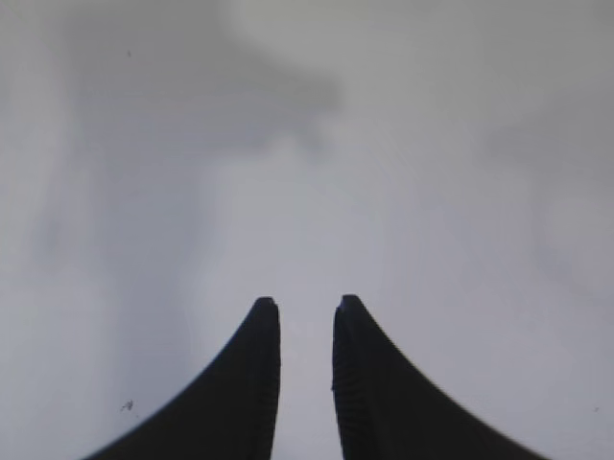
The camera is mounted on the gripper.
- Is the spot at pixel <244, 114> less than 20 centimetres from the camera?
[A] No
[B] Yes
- A
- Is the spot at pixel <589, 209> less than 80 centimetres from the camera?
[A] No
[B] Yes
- B
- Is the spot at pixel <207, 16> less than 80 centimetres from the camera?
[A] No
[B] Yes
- B
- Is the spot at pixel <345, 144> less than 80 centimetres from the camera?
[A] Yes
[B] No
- A
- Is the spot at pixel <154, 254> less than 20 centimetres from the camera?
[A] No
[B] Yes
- A
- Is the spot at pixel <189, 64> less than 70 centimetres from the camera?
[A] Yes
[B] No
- A
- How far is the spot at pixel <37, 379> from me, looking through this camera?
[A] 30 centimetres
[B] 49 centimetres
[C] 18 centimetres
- A
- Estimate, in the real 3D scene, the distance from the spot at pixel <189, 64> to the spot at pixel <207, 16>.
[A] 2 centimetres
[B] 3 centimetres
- B
